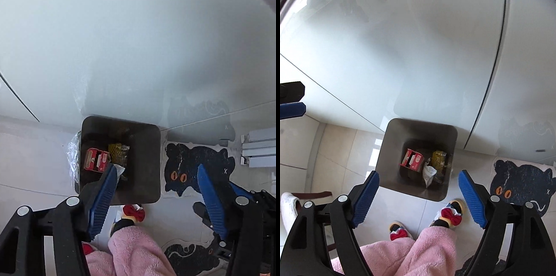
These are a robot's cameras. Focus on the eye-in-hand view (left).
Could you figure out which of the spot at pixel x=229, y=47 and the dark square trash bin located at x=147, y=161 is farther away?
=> the dark square trash bin located at x=147, y=161
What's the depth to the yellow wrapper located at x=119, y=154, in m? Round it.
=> 0.56m
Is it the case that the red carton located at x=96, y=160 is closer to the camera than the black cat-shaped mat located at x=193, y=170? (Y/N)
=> Y
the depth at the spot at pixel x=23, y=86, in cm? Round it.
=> 24cm
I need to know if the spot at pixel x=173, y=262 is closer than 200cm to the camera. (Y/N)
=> Y
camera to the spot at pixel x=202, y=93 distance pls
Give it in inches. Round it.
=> 8in
